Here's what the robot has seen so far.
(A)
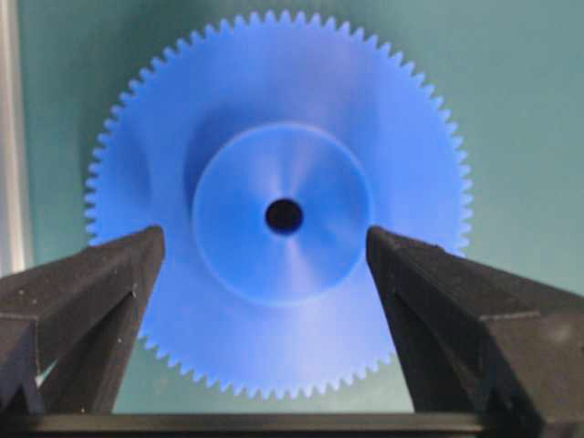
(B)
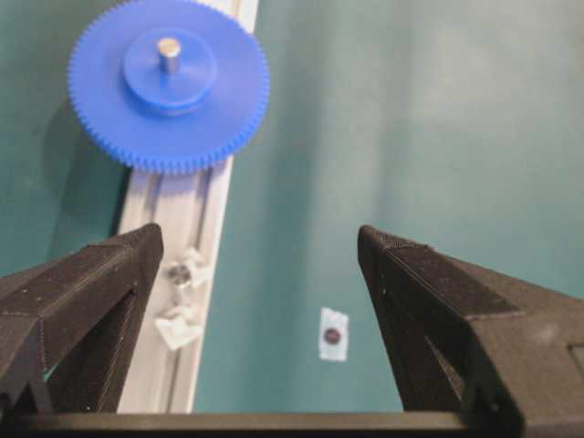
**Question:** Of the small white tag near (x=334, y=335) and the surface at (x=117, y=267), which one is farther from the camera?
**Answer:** The small white tag near (x=334, y=335), I'd say.

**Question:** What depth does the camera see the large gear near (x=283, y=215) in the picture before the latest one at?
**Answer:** 185 mm from the camera.

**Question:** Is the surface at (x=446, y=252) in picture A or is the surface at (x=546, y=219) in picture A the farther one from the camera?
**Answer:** The surface at (x=546, y=219) in picture A is more distant.

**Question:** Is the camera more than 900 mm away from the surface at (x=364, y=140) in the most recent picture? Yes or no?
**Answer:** No.

